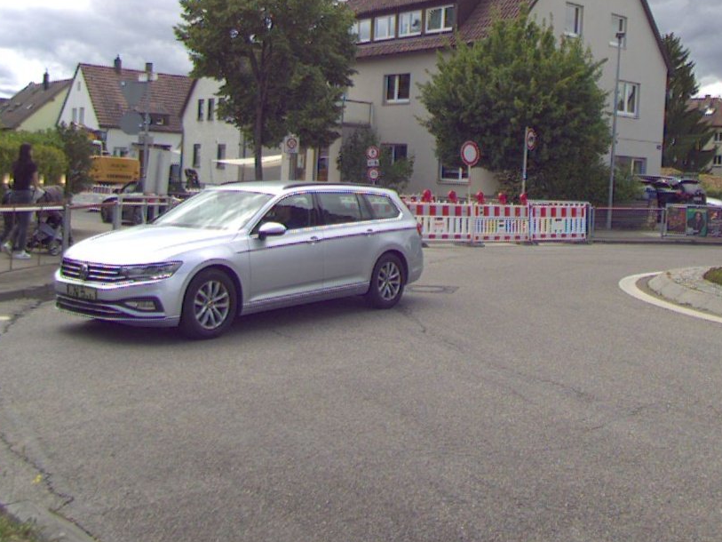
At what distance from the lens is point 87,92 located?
66757 mm

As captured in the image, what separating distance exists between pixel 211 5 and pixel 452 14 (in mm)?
9749

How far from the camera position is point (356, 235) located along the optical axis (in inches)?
401

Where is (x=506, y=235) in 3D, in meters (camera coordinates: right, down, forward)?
(4.03, -0.98, 24.16)

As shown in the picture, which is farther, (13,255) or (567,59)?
(567,59)

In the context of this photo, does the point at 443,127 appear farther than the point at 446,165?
No

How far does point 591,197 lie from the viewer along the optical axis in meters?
28.2

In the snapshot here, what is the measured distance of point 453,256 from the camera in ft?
54.6

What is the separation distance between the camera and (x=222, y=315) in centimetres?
864

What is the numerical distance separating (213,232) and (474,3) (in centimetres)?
2881

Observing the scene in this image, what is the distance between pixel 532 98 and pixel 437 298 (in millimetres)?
17587

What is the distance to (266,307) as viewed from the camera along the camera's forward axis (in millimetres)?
9918

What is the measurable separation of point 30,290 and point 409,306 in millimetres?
4685

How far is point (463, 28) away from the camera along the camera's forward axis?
3418cm

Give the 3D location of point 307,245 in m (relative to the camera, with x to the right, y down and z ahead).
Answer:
(-0.58, -0.27, 9.52)

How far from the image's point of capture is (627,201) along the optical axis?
25.7 meters

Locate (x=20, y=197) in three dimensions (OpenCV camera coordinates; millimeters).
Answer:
(-5250, -1094, 13560)

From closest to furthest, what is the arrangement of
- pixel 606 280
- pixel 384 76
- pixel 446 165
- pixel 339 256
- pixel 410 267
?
pixel 339 256 < pixel 410 267 < pixel 606 280 < pixel 446 165 < pixel 384 76

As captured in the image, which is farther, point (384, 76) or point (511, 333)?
point (384, 76)

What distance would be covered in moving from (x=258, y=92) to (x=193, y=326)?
26452 millimetres

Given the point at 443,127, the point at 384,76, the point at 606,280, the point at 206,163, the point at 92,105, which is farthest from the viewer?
the point at 92,105

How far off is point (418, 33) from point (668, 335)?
97.1 ft

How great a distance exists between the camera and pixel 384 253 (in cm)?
1062
